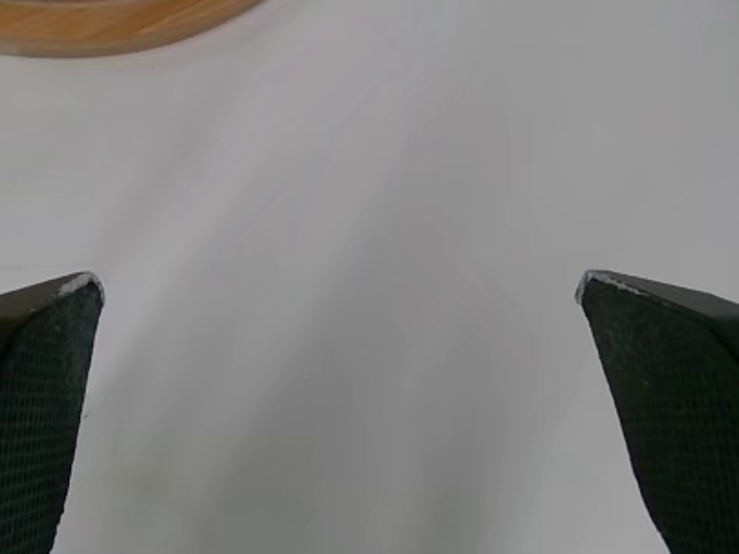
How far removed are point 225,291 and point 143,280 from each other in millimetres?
21

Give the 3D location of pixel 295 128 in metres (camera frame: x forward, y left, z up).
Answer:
(0.193, 0.021, 0.041)

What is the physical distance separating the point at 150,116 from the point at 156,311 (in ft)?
0.167

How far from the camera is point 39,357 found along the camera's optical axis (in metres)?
0.075

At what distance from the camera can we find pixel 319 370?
0.184m

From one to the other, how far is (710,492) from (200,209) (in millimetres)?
132

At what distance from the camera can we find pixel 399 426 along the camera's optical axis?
0.189 metres

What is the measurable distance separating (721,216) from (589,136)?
0.186 ft

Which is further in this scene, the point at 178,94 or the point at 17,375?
the point at 178,94

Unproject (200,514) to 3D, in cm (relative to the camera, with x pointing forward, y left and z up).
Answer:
(16.5, 3.9, -5.5)

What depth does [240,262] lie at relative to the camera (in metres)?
0.180

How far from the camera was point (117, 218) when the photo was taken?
0.556ft

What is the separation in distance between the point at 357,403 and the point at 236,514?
0.040 meters

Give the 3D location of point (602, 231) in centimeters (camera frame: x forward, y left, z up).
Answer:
(22.9, -7.1, 1.5)

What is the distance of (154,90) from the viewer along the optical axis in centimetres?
17.9

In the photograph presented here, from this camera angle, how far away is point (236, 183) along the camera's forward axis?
18.3cm

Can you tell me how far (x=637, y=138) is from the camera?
0.244m

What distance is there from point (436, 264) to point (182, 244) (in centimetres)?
7.1

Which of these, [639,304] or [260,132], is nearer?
[639,304]

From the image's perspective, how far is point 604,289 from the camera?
102 millimetres

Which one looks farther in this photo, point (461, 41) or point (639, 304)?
point (461, 41)

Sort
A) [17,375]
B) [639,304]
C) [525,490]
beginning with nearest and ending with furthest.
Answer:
[17,375] < [639,304] < [525,490]

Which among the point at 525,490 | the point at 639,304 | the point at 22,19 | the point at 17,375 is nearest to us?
the point at 17,375
